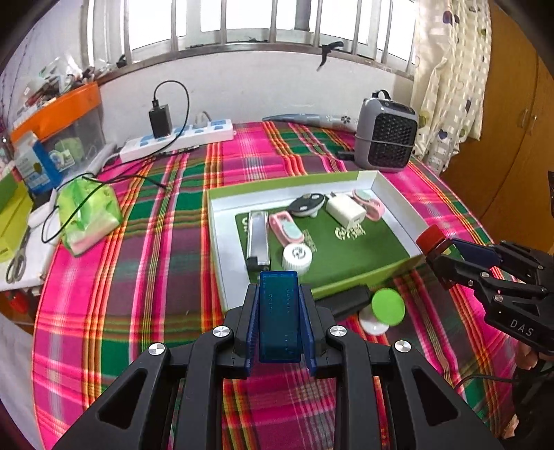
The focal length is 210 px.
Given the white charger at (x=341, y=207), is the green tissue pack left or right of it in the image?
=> left
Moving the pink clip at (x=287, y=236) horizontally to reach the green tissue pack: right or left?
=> left
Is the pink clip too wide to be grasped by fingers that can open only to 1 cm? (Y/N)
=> Y
